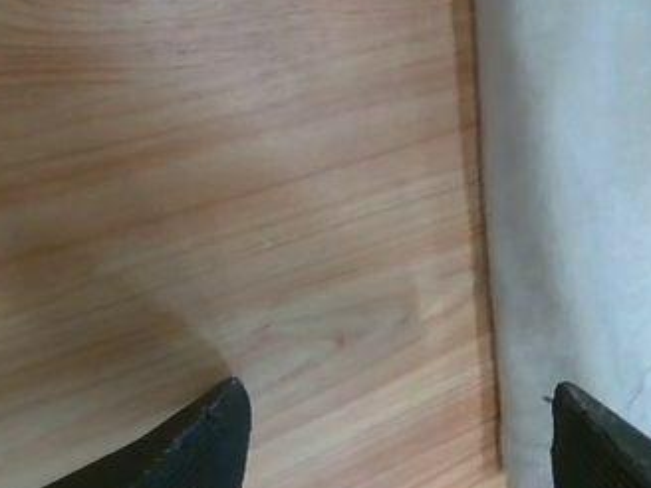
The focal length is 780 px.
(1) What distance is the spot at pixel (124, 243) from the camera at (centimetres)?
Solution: About 13.0 cm
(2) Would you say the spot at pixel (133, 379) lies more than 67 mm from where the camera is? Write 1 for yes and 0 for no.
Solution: 1
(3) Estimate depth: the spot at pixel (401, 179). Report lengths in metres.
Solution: About 0.150 m
